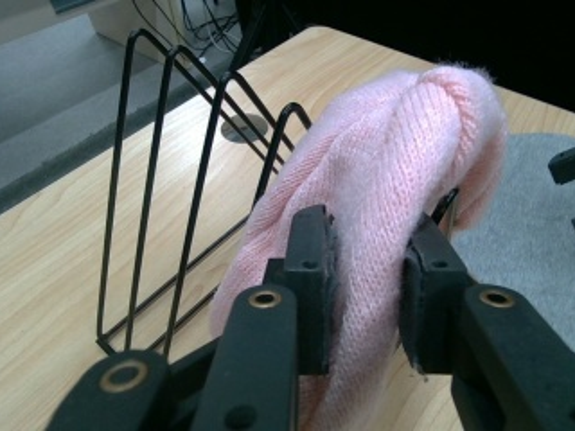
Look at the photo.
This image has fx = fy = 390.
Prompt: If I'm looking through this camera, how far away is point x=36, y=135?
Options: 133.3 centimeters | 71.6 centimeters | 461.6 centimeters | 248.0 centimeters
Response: 133.3 centimeters

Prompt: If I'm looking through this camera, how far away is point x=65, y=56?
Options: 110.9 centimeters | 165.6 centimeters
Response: 165.6 centimeters

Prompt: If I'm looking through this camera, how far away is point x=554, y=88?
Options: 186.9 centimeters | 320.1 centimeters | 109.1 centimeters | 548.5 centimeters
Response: 109.1 centimeters

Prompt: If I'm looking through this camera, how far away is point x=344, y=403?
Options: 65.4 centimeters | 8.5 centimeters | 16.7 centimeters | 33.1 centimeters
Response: 8.5 centimeters

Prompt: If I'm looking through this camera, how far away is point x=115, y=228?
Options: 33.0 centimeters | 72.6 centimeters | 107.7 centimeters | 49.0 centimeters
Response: 33.0 centimeters

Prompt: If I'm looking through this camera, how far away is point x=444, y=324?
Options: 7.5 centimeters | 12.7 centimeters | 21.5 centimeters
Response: 7.5 centimeters

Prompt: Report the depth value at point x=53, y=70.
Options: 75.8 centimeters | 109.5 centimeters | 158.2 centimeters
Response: 158.2 centimeters

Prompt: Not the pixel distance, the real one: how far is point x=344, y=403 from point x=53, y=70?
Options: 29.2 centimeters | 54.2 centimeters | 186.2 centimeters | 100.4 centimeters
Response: 186.2 centimeters

